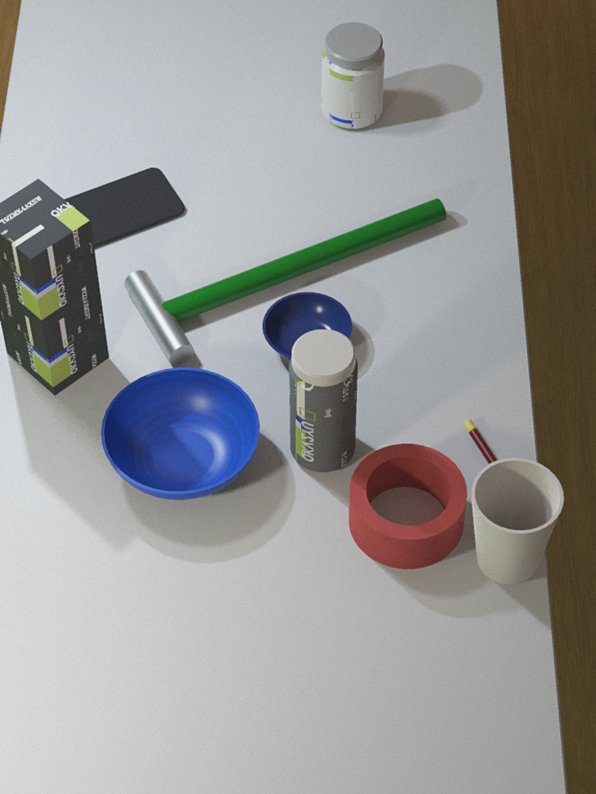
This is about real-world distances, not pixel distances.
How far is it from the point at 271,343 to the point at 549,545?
934 millimetres

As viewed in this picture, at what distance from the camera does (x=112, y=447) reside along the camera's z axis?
171.5 cm

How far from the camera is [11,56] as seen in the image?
3.245m

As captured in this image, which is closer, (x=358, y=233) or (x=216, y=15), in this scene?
(x=358, y=233)

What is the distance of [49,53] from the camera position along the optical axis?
6.871 ft

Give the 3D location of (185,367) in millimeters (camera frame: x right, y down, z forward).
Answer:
(-106, -28, 1750)

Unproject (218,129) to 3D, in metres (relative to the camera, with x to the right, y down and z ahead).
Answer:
(-0.087, -0.292, 2.016)

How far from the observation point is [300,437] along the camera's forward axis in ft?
5.560

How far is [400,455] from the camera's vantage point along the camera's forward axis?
1.683m

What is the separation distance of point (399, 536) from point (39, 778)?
373mm

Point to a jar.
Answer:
[352,75]

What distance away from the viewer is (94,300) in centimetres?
174.1

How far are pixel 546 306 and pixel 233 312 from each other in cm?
112.5

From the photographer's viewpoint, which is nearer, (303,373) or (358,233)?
(303,373)

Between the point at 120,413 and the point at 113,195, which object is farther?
the point at 113,195

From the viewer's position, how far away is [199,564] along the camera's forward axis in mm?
1668

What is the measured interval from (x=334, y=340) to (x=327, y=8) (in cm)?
63.8

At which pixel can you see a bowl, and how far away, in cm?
[303, 319], 184.0 cm

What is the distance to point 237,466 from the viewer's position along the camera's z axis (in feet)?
5.619
